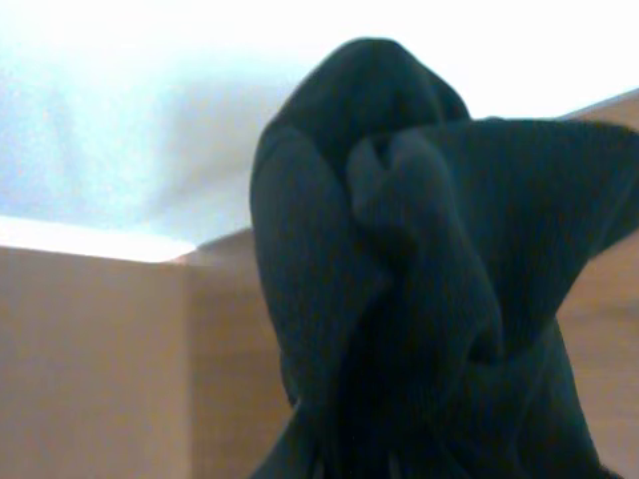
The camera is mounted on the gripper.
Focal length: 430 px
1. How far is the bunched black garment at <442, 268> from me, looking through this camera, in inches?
3
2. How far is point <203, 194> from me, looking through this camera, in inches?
18
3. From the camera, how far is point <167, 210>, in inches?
20
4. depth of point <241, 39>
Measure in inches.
10
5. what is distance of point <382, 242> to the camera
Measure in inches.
3
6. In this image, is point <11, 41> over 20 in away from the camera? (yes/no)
No.
